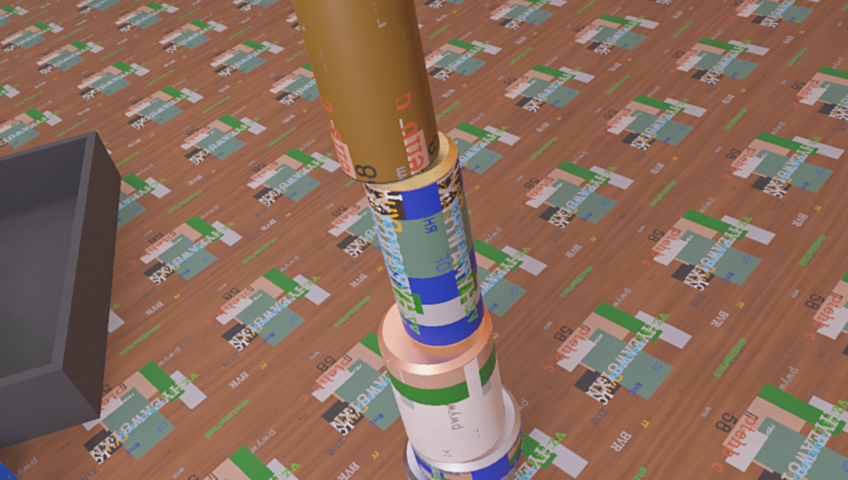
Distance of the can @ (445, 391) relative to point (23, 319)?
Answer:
Best guess: 56.9 centimeters.
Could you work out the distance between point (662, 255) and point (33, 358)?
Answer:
64.3 centimeters
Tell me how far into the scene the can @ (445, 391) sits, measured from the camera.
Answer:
Roughly 47.9 centimeters.
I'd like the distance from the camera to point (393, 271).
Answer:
About 43.9 centimeters.
